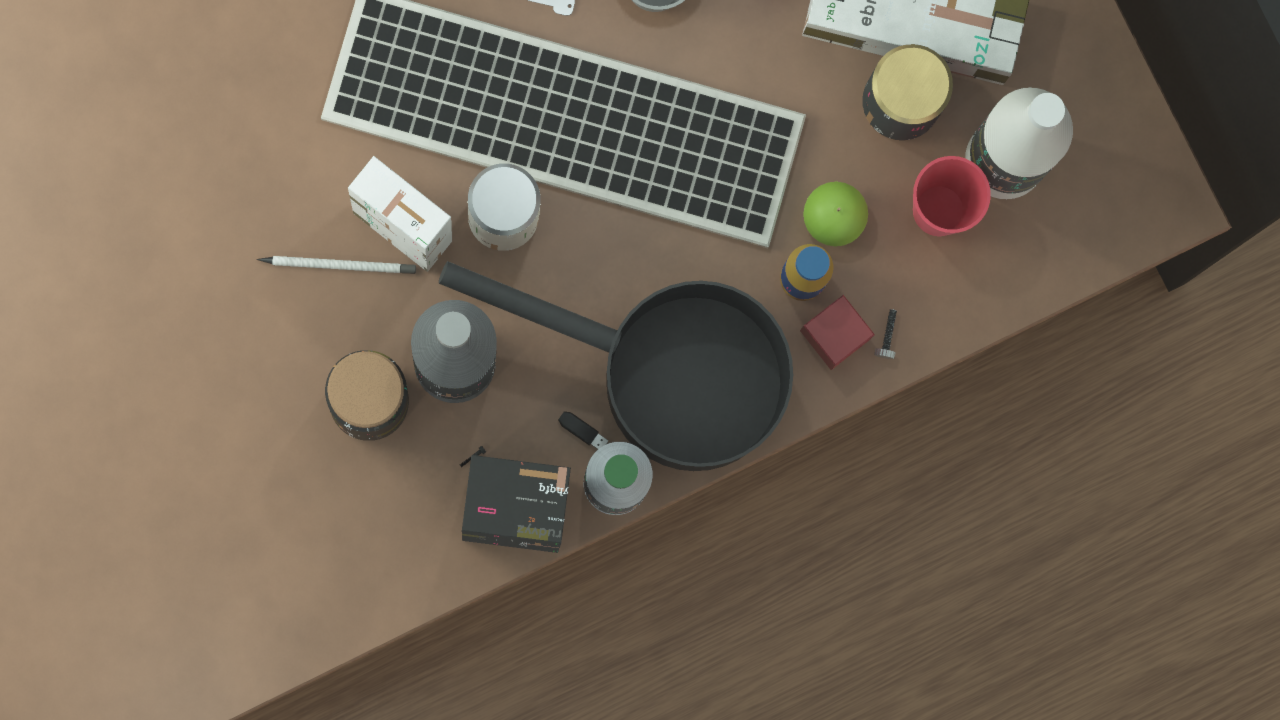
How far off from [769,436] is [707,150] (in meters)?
0.273

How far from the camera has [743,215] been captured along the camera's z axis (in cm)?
402.2

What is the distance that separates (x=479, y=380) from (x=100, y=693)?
18.42 inches

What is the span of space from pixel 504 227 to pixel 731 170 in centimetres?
24.6

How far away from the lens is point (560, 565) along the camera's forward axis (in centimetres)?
462.7

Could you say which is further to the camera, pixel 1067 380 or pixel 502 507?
pixel 1067 380

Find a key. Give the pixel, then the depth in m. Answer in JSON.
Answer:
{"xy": [558, 5], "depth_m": 4.048}

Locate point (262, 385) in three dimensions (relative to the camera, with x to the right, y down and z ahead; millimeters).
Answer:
(-350, 24, 4007)

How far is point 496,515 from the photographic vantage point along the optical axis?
3.837 meters

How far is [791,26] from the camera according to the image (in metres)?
4.058

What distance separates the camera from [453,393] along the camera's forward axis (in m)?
3.912

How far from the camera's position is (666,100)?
4.030 metres

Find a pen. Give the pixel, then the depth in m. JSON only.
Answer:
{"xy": [340, 264], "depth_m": 4.012}

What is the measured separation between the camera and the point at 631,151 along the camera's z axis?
4.024m

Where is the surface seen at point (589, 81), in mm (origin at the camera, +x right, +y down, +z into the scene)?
(-47, -260, 4032)

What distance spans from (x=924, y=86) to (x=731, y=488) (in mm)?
813

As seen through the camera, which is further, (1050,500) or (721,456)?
(1050,500)

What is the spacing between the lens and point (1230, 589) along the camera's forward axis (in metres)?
4.651
